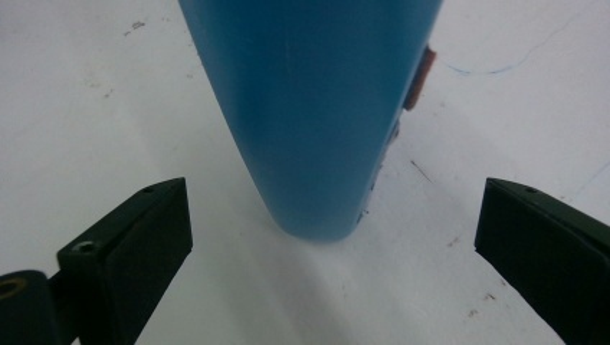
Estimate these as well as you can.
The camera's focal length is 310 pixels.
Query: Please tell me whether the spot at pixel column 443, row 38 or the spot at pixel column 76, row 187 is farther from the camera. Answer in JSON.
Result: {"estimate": "spot at pixel column 443, row 38"}
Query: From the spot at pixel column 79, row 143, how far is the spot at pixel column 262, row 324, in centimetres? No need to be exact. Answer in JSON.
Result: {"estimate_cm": 15}
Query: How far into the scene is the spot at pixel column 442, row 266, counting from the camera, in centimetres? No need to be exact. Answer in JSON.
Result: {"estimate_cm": 15}
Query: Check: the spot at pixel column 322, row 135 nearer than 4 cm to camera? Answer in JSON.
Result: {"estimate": false}
